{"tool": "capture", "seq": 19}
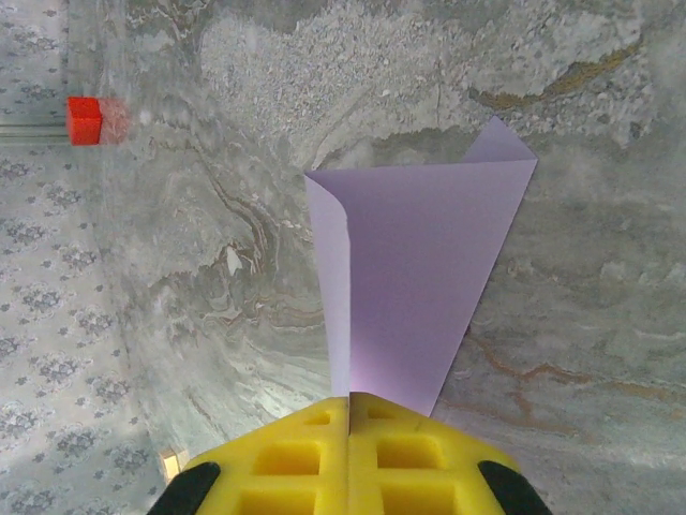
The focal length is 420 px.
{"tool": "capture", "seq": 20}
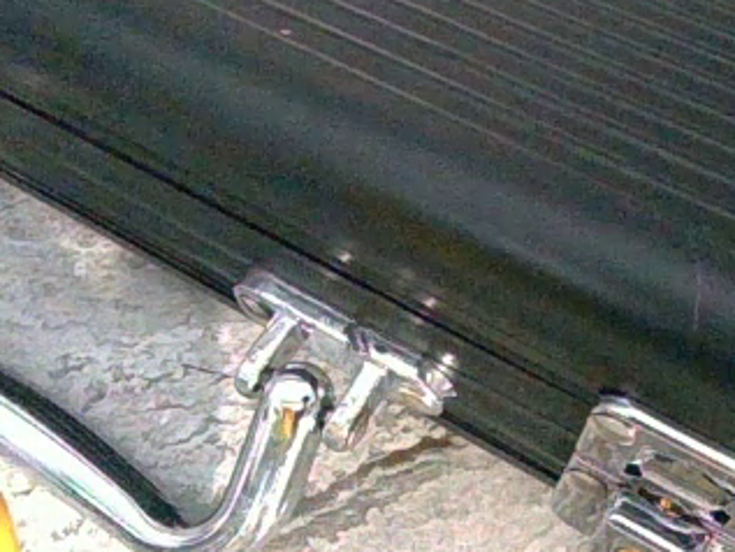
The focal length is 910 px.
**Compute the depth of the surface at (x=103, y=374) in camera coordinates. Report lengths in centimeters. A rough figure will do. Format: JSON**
{"result_cm": 16}

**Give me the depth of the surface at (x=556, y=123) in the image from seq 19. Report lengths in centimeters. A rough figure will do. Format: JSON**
{"result_cm": 10}

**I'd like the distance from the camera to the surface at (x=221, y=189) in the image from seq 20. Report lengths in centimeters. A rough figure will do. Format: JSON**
{"result_cm": 12}

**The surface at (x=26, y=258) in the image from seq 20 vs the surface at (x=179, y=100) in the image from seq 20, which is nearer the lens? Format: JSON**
{"result": "surface at (x=179, y=100) in the image from seq 20"}

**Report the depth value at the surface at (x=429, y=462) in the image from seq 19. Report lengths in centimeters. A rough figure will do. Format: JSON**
{"result_cm": 7}

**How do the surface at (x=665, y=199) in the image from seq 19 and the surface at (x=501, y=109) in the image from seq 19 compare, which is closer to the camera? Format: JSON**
{"result": "surface at (x=665, y=199) in the image from seq 19"}

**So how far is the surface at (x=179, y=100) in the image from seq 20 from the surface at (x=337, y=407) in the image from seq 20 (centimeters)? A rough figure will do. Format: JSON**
{"result_cm": 5}

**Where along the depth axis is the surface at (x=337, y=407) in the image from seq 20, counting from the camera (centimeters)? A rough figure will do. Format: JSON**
{"result_cm": 13}

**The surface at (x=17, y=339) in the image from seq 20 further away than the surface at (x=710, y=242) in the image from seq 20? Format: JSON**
{"result": true}

